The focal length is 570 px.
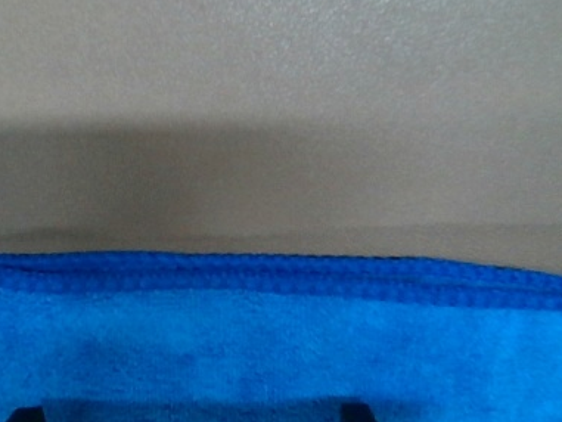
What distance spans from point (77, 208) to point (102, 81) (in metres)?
0.032

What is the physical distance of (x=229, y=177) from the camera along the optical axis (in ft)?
0.456

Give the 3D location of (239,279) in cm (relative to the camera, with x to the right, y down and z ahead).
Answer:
(-1.0, 1.7, 14.0)

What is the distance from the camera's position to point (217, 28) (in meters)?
0.131

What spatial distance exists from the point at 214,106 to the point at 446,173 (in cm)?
5.9

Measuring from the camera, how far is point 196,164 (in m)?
0.138

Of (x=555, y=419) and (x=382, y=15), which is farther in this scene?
(x=555, y=419)

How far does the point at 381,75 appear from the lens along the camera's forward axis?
0.136m

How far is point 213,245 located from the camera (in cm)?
14.3

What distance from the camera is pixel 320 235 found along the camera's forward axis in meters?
0.144

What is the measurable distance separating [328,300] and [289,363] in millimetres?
20

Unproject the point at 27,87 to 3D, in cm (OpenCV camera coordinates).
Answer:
(-6.0, -2.9, 13.0)

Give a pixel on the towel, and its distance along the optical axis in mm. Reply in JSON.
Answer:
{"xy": [199, 331], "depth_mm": 143}

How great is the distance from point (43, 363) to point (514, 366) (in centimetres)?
12.1

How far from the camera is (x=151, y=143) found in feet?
0.444

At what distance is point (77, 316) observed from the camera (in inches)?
5.48
